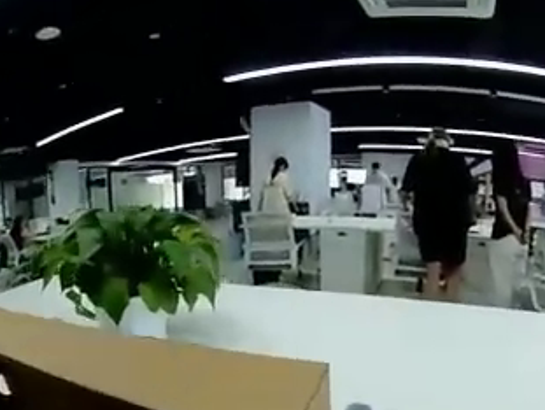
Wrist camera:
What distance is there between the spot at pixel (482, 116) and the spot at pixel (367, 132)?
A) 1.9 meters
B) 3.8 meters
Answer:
A
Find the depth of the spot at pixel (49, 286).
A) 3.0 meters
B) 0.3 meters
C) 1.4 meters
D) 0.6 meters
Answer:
C
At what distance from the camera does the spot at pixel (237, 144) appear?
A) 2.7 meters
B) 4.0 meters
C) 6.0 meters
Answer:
C
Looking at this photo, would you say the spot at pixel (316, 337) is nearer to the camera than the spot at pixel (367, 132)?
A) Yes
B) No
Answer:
A
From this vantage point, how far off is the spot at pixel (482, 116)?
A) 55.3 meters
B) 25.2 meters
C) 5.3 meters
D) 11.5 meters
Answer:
C
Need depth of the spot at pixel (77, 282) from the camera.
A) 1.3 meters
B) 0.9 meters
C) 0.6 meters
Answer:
C
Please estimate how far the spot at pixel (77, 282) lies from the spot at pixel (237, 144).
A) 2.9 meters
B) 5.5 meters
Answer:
B
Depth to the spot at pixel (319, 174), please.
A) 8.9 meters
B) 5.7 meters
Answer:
B
